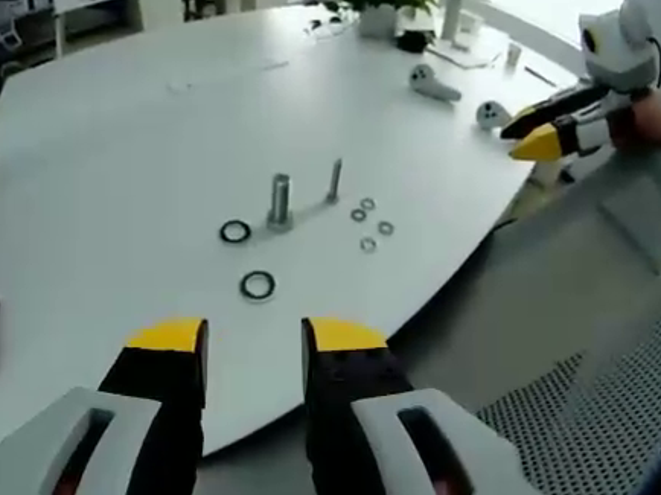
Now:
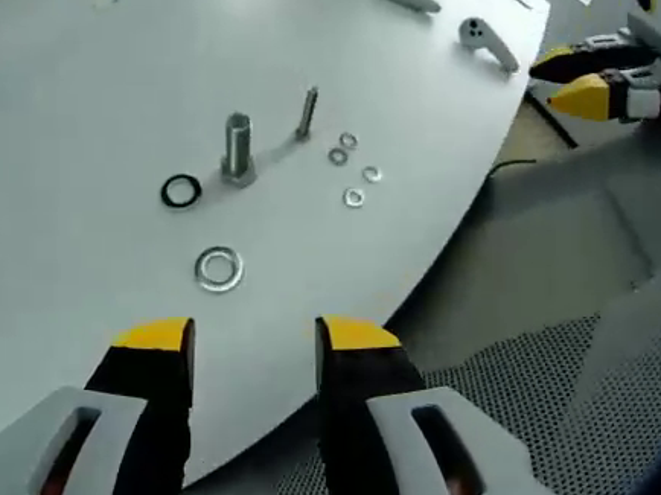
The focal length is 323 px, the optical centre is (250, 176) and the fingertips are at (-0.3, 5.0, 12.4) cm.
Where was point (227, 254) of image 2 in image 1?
[265, 277]
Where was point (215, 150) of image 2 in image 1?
[263, 205]
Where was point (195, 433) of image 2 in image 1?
[206, 432]
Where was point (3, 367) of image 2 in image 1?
[55, 343]
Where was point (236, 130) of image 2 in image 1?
[280, 184]
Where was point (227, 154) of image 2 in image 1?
[272, 206]
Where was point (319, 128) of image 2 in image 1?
[344, 193]
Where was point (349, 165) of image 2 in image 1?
[367, 220]
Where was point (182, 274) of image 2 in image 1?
[230, 289]
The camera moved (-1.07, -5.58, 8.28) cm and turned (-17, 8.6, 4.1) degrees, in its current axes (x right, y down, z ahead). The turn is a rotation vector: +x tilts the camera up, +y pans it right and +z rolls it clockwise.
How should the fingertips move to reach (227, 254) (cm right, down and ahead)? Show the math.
Match in image 1: (265, 277)
Lens distortion: small
With the camera's turn undone = (265, 277) rotated by (17, -8.6, -4.1) degrees = (220, 179)
Shift in y = 179 - 254 = -75 px
Pixels from centre = 179 - 176 = 3 px
Depth = (focal length * move down - pixels from centre * move ahead) / shift = (323 * (-5.58) - 3 * 8.28) / (-75) = (-1802.34 - 24.84) / (-75) = -1827.18 / (-75) = 24.4 cm
Right of the camera = (x - centre x) * depth / focal length = (227 - 250) * 24.4 / 323 = -1.7 cm
Down from the camera = (y - centre y) * depth / focal length = (254 - 176) * 24.4 / 323 = 5.9 cm
From the fingertips = (right, down, depth) - fingertips = (-1.7, 5.9, 24.4) - (-0.3, 5.0, 12.4) = (-1.4, 0.9, 12.0) cm
Would the fingertips close on that exact spot? no
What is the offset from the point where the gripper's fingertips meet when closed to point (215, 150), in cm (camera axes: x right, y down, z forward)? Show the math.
Match in image 1: (263, 205)
Lens distortion: small
With the camera's turn undone = (263, 205) rotated by (17, -8.6, -4.1) degrees = (212, 109)
Shift in y = 109 - 150 = -41 px
Pixels from centre = 109 - 176 = -67 px
Depth = (focal length * move down - pixels from centre * move ahead) / shift = (323 * (-5.58) - (-67) * 8.28) / (-41) = (-1802.34 - (-554.76)) / (-41) = -1247.58 / (-41) = 30.4 cm
Right of the camera = (x - centre x) * depth / focal length = (215 - 250) * 30.4 / 323 = -3.3 cm
Down from the camera = (y - centre y) * depth / focal length = (150 - 176) * 30.4 / 323 = -2.4 cm
From the fingertips = (right, down, depth) - fingertips = (-3.3, -2.4, 30.4) - (-0.3, 5.0, 12.4) = (-3.0, -7.4, 18.0) cm
Would the fingertips close on that exact spot? no
